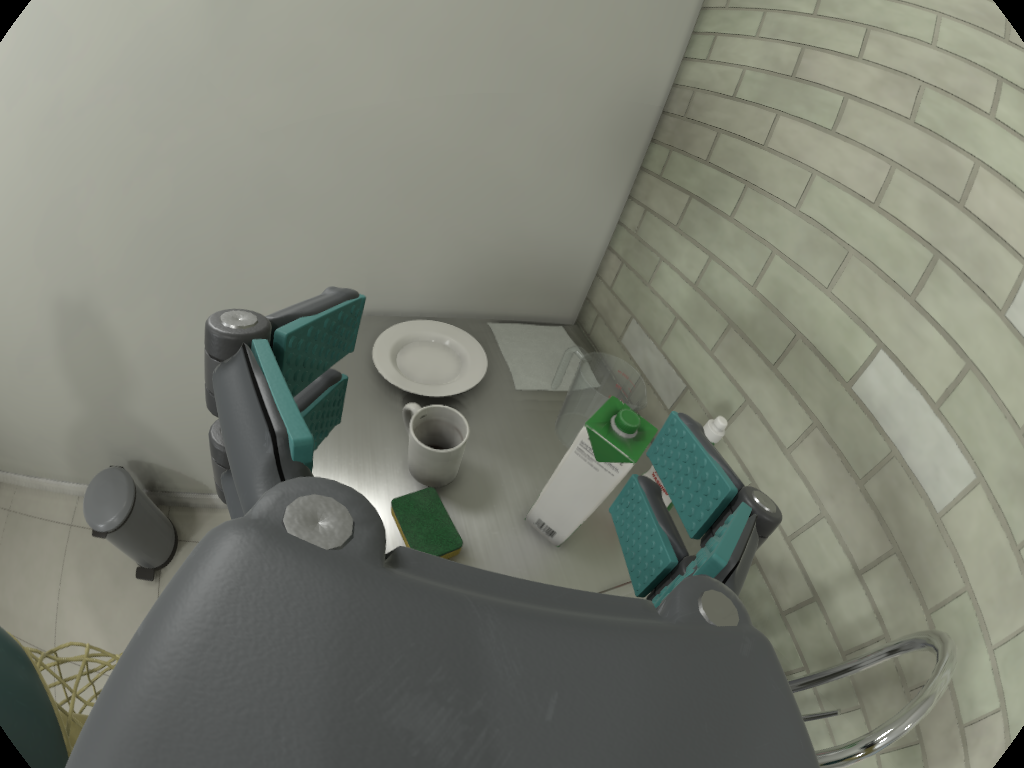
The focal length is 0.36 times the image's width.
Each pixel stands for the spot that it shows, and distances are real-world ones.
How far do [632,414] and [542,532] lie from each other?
0.762 ft

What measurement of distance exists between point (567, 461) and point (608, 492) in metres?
0.06

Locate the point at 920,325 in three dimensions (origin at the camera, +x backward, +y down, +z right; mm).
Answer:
(-234, -67, 468)

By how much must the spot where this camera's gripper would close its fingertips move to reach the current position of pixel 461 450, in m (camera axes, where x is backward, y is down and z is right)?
(-0.347, 0.075, -0.062)

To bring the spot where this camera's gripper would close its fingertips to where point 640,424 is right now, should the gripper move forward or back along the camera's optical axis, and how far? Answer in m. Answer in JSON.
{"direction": "forward", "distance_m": 0.261}

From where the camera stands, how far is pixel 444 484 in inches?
20.30

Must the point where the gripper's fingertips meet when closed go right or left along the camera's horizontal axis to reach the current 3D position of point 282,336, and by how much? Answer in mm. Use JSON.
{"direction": "left", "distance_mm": 47}

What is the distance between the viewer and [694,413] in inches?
23.57

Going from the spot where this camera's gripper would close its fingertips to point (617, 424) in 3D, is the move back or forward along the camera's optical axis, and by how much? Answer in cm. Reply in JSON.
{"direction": "forward", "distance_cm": 24.2}

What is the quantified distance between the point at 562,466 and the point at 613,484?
0.07 meters

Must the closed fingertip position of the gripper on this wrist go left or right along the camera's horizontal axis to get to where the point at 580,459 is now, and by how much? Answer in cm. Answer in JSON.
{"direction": "right", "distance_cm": 7.8}

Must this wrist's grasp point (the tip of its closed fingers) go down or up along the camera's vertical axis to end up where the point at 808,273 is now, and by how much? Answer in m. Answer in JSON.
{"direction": "up", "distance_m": 0.164}

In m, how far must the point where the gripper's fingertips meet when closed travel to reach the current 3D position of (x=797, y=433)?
0.49

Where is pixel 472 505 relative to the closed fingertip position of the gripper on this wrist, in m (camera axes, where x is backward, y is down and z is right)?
(-0.382, 0.162, -0.053)

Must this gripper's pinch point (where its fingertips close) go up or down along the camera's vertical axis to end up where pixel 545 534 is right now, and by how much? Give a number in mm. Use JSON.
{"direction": "down", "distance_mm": 202}

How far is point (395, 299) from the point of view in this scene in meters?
0.77

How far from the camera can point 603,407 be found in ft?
1.29

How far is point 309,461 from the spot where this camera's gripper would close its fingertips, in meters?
0.08

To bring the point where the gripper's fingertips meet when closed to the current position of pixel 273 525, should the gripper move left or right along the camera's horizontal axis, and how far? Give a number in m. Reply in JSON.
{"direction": "left", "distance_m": 0.022}

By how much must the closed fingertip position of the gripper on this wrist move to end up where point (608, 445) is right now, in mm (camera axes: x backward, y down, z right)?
(-230, 50, 100)
